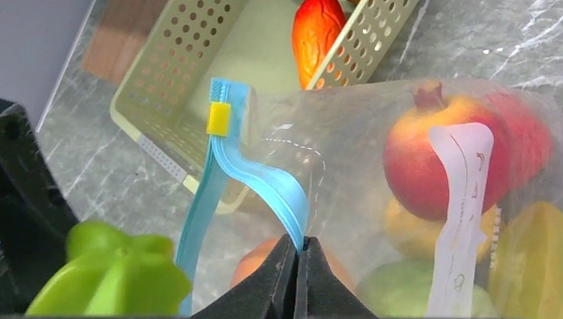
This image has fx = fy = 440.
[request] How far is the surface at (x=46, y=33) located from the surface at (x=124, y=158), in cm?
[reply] I get 28.9 cm.
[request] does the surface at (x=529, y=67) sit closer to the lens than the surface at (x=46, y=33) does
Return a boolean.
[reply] true
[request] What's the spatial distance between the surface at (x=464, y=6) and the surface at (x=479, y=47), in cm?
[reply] Somewhere around 4.3 cm.
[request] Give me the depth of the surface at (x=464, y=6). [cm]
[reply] The depth is 37.7 cm.
